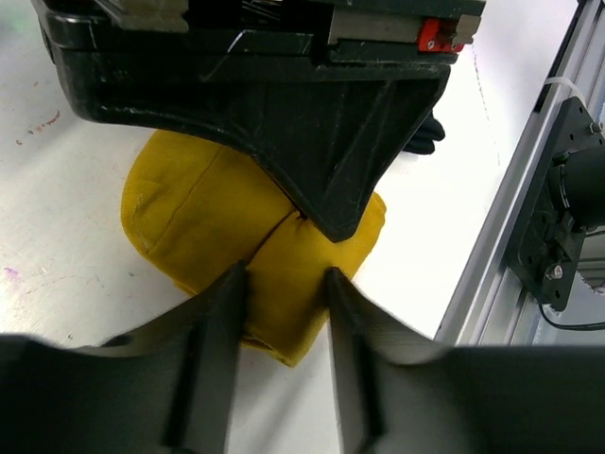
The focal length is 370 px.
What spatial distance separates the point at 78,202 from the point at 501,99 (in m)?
0.309

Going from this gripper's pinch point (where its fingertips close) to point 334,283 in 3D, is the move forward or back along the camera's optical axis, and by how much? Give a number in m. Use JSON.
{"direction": "back", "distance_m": 0.027}

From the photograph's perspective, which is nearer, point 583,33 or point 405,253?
point 405,253

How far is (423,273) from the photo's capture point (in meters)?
0.224

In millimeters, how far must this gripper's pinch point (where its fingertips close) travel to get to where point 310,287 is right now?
11

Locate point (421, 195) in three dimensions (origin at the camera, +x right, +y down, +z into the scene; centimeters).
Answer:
(7.6, -2.2, 23.3)

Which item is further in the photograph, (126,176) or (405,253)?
(405,253)

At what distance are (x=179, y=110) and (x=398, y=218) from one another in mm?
169

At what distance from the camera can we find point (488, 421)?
29 mm

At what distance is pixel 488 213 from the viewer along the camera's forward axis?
0.872ft

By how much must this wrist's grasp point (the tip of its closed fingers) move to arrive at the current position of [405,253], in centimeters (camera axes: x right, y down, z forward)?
(6.7, -0.3, 6.9)

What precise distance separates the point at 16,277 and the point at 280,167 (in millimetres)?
101

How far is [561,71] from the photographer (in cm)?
36.0

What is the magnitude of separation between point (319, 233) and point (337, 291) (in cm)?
4.6

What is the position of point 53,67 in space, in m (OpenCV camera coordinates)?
(-0.096, -0.063, 0.142)

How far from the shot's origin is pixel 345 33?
0.267 feet

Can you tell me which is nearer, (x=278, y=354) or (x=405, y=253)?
(x=278, y=354)

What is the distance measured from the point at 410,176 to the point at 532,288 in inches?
5.04

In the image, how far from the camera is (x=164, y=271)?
0.144m

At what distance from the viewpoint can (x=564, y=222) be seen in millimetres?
285

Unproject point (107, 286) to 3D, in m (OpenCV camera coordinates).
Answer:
(-0.074, 0.022, 0.140)

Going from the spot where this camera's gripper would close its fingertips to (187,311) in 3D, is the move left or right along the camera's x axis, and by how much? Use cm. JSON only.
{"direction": "left", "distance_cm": 2.3}

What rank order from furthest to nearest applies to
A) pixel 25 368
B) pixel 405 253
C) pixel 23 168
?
pixel 405 253 > pixel 23 168 > pixel 25 368

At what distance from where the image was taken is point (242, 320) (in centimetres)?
13.4

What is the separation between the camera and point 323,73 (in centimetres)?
8.4

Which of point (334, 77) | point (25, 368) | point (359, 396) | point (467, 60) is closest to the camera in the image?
point (25, 368)

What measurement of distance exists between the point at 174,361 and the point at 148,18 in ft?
0.178
